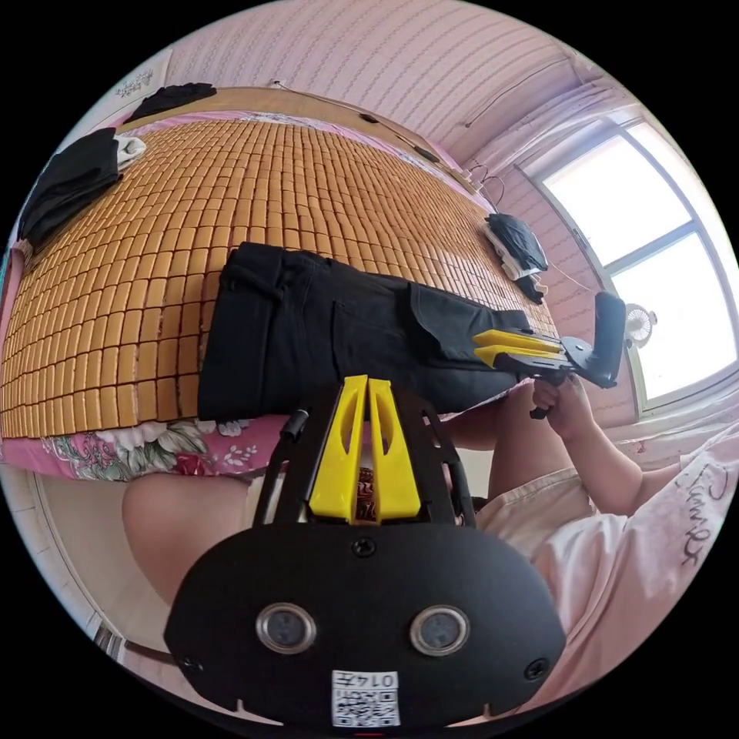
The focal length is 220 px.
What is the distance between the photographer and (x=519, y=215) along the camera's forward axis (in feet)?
3.764

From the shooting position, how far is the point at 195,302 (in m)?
0.175

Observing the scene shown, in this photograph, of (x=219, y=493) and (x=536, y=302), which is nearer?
(x=219, y=493)

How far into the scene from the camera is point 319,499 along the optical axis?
0.202 feet

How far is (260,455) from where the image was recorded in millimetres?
201

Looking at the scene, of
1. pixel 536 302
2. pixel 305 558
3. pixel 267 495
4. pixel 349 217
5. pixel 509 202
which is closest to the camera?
pixel 305 558

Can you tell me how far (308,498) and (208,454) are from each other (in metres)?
0.181

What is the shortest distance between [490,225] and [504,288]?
0.270 m

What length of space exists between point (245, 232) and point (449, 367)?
1.132ft

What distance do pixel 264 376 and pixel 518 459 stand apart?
436 millimetres

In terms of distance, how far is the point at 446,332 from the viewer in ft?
1.049

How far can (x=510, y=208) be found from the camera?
3.873 ft

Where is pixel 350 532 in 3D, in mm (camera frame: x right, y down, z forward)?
(-6, 41, 49)

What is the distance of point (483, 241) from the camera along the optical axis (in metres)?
0.618

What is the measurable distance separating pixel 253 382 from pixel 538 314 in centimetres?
99.4

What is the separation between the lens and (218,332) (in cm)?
16.3

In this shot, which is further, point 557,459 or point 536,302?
point 536,302

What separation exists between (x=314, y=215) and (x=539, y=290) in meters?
0.833

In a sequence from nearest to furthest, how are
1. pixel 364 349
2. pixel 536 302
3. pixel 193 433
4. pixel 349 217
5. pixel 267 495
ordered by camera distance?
pixel 267 495 < pixel 193 433 < pixel 364 349 < pixel 349 217 < pixel 536 302

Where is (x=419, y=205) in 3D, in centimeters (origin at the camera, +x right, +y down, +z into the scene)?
(12.8, -46.1, 46.6)

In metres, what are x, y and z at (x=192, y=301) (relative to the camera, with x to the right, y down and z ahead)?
(-0.188, -0.080, 0.174)

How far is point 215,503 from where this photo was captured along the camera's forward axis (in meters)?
0.161
